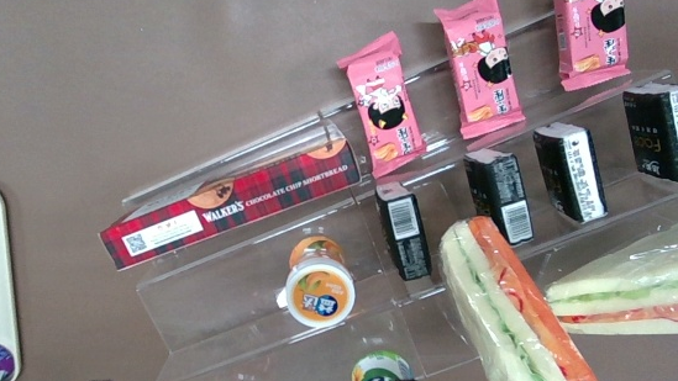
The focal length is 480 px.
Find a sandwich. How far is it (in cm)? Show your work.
Pixel: (534, 365)
Opposite edges: (473, 343), (542, 298)
Span in the image = sqrt((542 - 473)**2 + (343 - 298)**2) = 82 px
True span ~ 5.8 cm
Depth = focal length * true span / span in the image = 480 * 5.8 / 82 = 34.0 cm
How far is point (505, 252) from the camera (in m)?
0.35
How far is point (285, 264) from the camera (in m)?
0.54
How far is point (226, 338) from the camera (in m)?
0.48
